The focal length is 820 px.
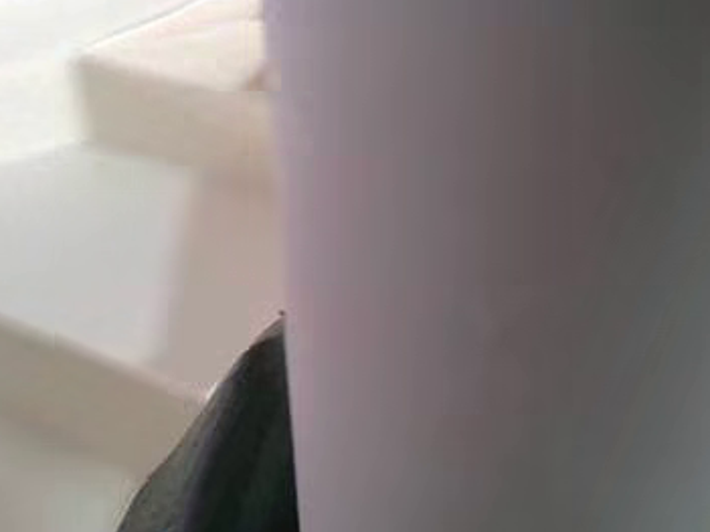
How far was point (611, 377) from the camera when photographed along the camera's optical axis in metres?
0.052

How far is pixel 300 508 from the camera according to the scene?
6.3cm

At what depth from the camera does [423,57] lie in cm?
4.7

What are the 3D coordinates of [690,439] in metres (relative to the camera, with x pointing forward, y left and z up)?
(0.052, -0.022, -0.012)

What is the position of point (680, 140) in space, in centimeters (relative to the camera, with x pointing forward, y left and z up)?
(4.3, -1.8, 0.7)

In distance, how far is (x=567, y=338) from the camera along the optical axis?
5.1 centimetres

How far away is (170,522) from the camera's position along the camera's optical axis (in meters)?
0.062

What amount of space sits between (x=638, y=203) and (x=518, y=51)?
0.011 meters

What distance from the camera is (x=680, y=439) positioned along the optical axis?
5.2 centimetres

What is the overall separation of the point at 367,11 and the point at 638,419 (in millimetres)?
32

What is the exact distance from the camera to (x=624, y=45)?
42 mm

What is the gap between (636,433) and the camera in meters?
0.053

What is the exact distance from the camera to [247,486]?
63 millimetres

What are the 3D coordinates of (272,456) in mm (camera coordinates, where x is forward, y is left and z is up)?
(65, 6, -15)
